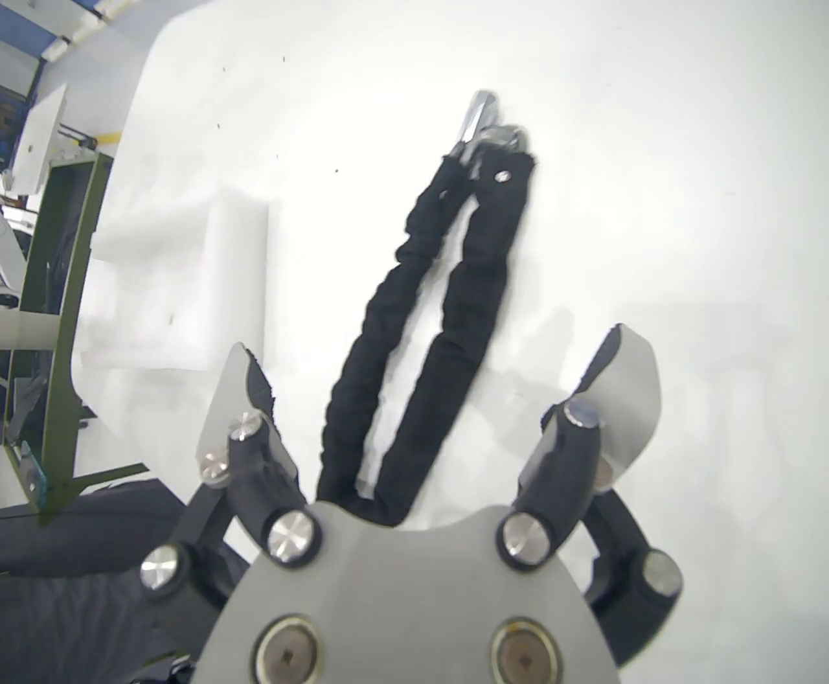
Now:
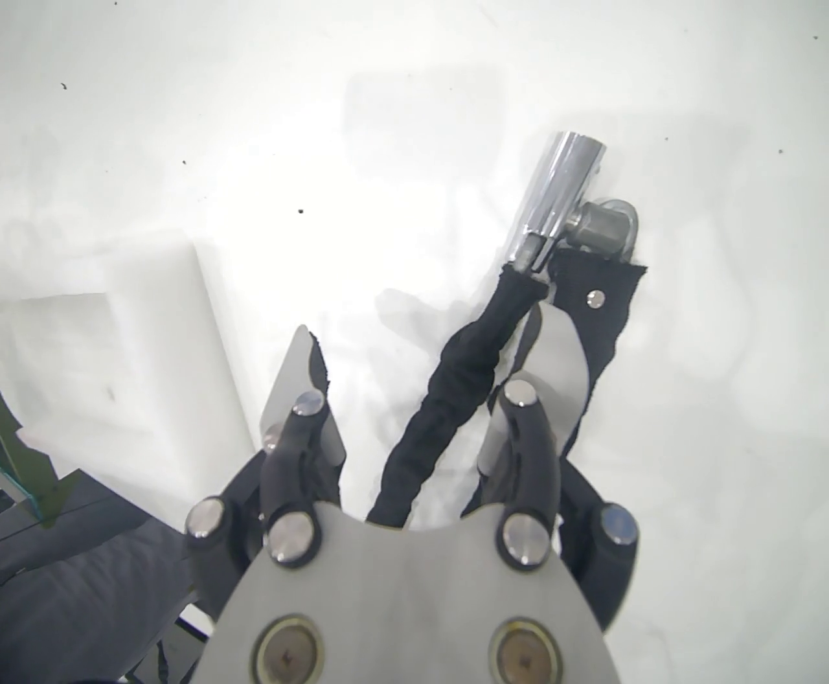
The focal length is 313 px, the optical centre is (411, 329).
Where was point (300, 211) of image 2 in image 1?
[336, 170]
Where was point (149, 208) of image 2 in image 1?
[248, 185]
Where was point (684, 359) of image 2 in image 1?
[578, 219]
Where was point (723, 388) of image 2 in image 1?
[616, 236]
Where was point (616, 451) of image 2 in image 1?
[545, 307]
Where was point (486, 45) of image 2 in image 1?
[440, 75]
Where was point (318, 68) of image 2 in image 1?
[358, 100]
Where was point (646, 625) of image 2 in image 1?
hidden
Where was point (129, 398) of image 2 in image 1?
[184, 320]
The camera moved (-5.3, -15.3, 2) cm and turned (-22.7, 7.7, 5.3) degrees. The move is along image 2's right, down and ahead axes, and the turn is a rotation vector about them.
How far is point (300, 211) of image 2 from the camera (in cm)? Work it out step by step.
Same point in image 1: (336, 170)
Lens distortion: small
Corrected for the turn = (336, 170) rotated by (22.7, -7.7, -5.3) degrees = (221, -42)
Parallax in y = -42 - 211 = -253 px
Pixels from centre = -42 - 329 = -371 px
Depth = (focal length · move down - pixels from centre · move ahead) / parallax = (313 · (-15.3) - (-371) · 2) / (-253) = (-4788.9 - (-742)) / (-253) = -4046.9 / (-253) = 16.0 cm
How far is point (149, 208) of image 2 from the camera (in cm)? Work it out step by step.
Same point in image 1: (248, 185)
Lens distortion: too large to triangulate
Depth ≈ 18.2 cm
